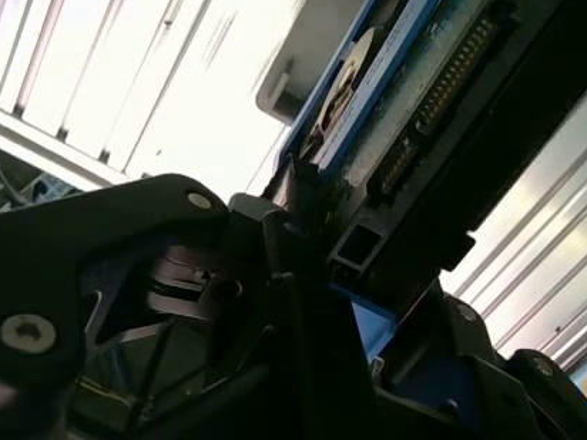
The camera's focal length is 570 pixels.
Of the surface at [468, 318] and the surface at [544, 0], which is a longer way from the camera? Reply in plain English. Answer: Looking at the surface at [468, 318] and the surface at [544, 0], the one further back is the surface at [468, 318].
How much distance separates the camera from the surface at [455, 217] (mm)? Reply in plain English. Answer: The range from the camera to the surface at [455, 217] is 109 millimeters.
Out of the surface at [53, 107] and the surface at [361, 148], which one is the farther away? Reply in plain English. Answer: Out of the surface at [53, 107] and the surface at [361, 148], the one further from the camera is the surface at [53, 107].
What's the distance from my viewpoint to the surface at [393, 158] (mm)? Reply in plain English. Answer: The z-distance from the camera to the surface at [393, 158] is 110 millimeters.
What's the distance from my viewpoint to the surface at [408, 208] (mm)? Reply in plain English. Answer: The picture puts the surface at [408, 208] at a depth of 110 millimeters.
